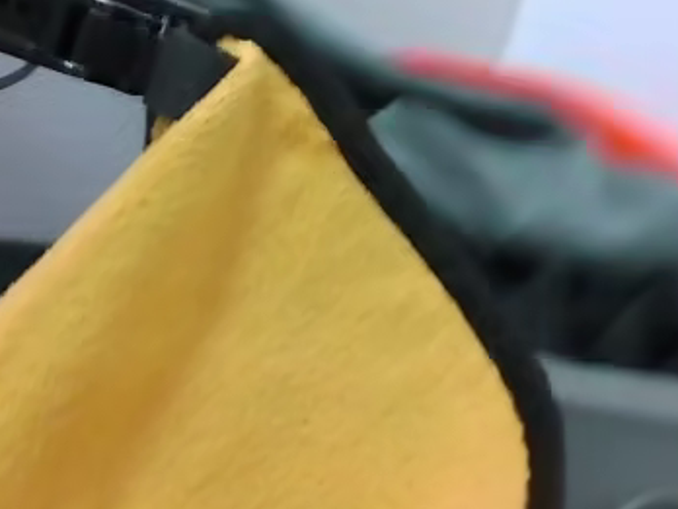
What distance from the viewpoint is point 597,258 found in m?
0.51

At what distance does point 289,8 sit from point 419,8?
23.3cm

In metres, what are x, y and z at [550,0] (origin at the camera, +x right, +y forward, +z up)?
(0.144, 0.795, 0.173)

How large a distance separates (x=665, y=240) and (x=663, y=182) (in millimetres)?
49

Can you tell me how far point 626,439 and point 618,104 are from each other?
38.3cm

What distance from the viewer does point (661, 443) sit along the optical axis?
37.7 cm

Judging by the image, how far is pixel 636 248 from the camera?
1.687 ft

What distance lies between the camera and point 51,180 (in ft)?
2.52

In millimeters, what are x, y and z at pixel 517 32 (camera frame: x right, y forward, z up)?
(126, 826, 157)

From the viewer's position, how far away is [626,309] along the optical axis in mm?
474

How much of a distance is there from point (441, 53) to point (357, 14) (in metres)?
0.07

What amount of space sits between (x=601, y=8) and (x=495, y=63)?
11.3 cm

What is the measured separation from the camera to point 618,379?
0.36 metres

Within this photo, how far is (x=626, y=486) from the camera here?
1.255ft

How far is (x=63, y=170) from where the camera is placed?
0.77 meters

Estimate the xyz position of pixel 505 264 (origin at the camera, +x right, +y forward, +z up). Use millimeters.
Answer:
(76, 535, -4)

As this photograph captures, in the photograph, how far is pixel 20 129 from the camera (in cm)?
74.5

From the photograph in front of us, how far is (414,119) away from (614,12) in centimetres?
21.9
